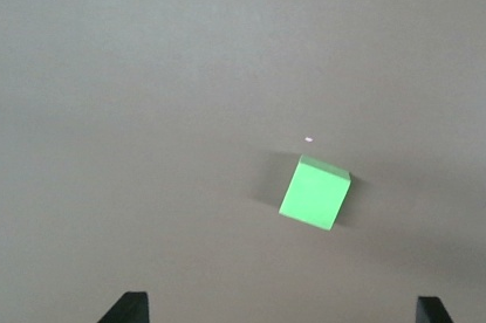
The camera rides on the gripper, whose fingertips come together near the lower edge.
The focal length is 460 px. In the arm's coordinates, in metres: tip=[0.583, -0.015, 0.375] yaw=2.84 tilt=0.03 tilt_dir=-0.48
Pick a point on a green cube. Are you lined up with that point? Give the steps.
Green cube: at (320, 184)
Going straight down, the gripper lands at: (312, 180)
Error right in the image ~ 0.008 m
Error up in the image ~ -0.004 m
Image right, in the arm's axes = (cos(yaw), sin(yaw)) = (cos(2.84), sin(2.84)) = (-0.955, 0.297)
Image up, in the arm's axes = (-sin(yaw), cos(yaw)) = (-0.297, -0.955)
Move = error right * image right + error up * image up = 0.008 * (-0.955, 0.297) + (-0.004) * (-0.297, -0.955) = (-0.006, 0.006) m
Goal = tip + move = (0.583, -0.015) + (-0.006, 0.006) = (0.577, -0.009) m
Distance to move = sqrt((-0.006)**2 + 0.006**2) = 0.008 m
Lined up (within 0.02 m)? 0.008 < 0.02, so yes
